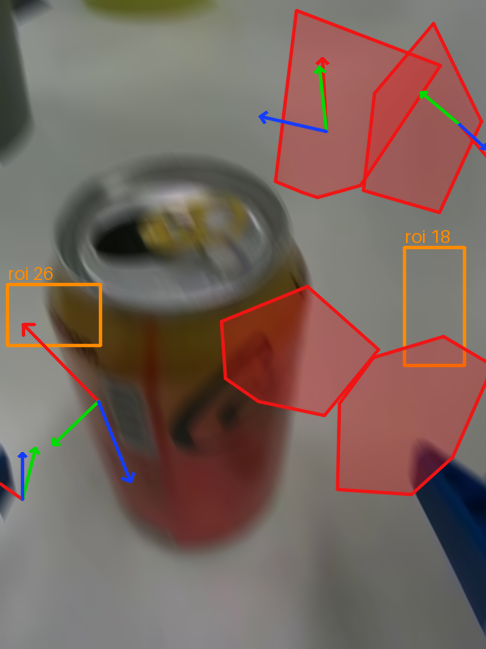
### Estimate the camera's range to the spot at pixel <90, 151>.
37.8 cm

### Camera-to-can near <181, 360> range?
11.7 cm

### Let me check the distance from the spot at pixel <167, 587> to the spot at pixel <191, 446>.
8.2 cm

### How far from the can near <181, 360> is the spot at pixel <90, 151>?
30.6 cm

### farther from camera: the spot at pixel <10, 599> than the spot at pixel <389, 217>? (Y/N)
N

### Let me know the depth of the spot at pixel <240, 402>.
13.2 cm

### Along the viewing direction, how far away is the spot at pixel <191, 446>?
14.1 cm

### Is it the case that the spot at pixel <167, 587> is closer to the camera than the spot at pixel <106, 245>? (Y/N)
N

